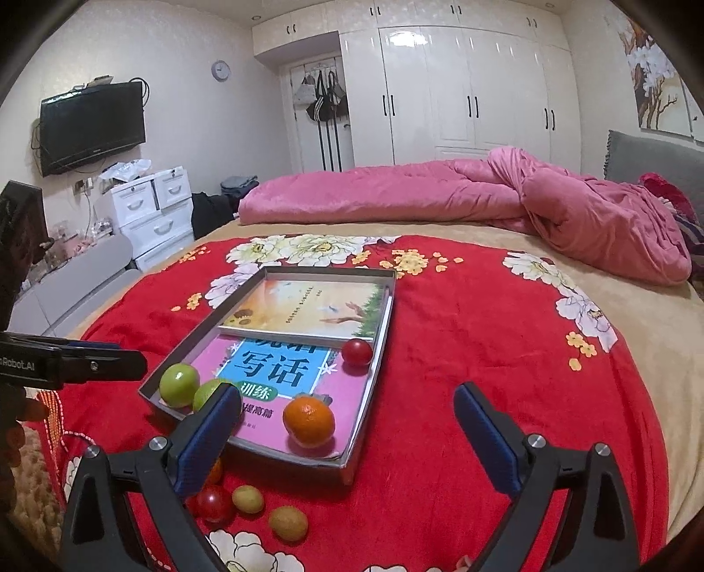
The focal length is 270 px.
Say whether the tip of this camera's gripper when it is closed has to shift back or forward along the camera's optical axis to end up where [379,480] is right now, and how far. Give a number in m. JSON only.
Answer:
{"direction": "forward", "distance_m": 0.037}

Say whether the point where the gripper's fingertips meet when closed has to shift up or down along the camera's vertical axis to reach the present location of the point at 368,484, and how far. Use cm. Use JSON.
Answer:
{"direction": "down", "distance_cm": 9.0}

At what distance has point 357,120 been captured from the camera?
7.143ft

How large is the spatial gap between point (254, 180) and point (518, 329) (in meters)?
2.433

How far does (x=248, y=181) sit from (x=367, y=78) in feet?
5.005

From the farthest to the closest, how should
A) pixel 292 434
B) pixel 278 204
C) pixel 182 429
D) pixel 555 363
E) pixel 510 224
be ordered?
pixel 278 204 → pixel 510 224 → pixel 555 363 → pixel 292 434 → pixel 182 429

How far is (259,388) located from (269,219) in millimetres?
695

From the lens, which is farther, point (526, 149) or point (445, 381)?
point (526, 149)

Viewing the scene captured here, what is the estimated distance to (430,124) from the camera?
2.020 meters

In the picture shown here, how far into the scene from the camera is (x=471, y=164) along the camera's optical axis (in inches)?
36.86

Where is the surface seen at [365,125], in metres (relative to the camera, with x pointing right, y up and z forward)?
(0.159, 1.772, 2.191)

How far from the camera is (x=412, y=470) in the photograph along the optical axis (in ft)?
0.553

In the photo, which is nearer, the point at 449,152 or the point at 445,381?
the point at 445,381

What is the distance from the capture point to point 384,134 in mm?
2199

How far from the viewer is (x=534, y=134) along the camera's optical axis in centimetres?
170.1

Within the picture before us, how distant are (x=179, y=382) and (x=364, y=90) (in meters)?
2.802

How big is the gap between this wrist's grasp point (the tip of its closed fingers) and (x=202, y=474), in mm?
82

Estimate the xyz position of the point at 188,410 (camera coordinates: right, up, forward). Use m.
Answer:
(-0.160, -0.102, 0.221)

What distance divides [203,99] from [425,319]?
256.9 centimetres

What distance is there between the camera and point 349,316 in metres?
0.334

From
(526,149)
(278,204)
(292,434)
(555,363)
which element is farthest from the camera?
(526,149)

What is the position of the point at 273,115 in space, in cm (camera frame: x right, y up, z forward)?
(-91.0, 232.6, 255.7)

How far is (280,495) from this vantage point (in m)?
0.163

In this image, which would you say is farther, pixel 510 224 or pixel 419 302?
pixel 510 224

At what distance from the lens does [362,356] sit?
0.854 feet

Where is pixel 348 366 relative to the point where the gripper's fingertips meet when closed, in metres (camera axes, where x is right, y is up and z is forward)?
(-0.002, -0.023, 0.144)

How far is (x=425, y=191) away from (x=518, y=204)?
27.2 centimetres
